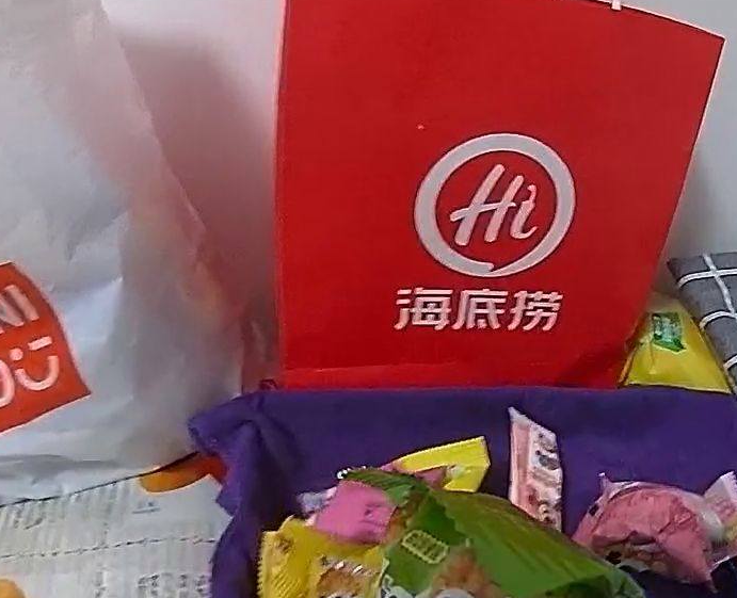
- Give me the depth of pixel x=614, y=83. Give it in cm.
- 31.3 cm
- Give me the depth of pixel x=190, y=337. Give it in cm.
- 34.9 cm
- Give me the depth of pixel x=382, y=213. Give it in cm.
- 33.9 cm
